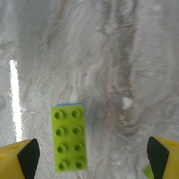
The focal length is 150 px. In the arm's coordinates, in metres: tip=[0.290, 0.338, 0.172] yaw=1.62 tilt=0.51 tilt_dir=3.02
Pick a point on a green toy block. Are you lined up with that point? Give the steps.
Green toy block: at (69, 149)
Where the gripper would land: (87, 129)
Gap right in the image ~ -0.019 m
Gap up in the image ~ -0.019 m
Image right, in the arm's axes = (cos(yaw), sin(yaw)) = (cos(1.62), sin(1.62)) = (-0.049, 0.999)
Image up, in the arm's axes = (-sin(yaw), cos(yaw)) = (-0.999, -0.049)
Move = gap right * image right + gap up * image up = -0.019 * (-0.049, 0.999) + (-0.019) * (-0.999, -0.049) = (0.020, -0.018) m
Target = tip + move = (0.290, 0.338) + (0.020, -0.018) = (0.310, 0.320) m
Distance to move = sqrt(0.020**2 + (-0.018)**2) = 0.027 m
Lined up (within 0.02 m)? 0.027 >= 0.02, so no
